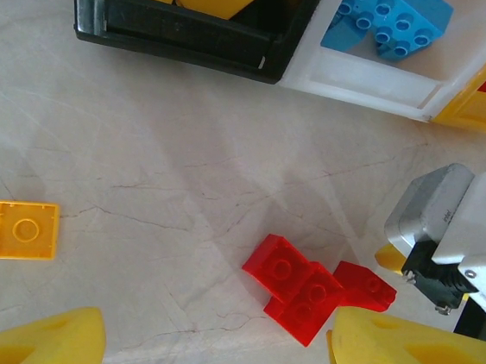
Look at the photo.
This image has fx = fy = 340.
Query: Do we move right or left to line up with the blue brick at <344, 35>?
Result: Relative to the end effector, the blue brick at <344, 35> falls on the right.
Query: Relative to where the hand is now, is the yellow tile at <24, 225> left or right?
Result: To center on the yellow tile at <24, 225>, the arm must translate left.
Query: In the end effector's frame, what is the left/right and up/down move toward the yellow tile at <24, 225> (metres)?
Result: The alignment correction needed for the yellow tile at <24, 225> in the gripper frame is 0.106m left and 0.023m down.
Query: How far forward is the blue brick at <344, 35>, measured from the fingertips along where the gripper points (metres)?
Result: Along the tool axis, the blue brick at <344, 35> sits beyond the tool tip by 0.177m.
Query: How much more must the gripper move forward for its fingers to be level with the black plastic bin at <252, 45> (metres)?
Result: The fingertips would come level with the black plastic bin at <252, 45> after a forward move of 0.142m.
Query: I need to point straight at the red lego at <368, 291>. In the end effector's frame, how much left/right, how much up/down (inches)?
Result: To center the red lego at <368, 291> on the tool axis, the gripper moves 4.0in right and 3.3in down.
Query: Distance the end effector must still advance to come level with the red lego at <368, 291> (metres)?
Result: In the pointing direction, the distance still to close between the jaws and the red lego at <368, 291> is 0.108m.
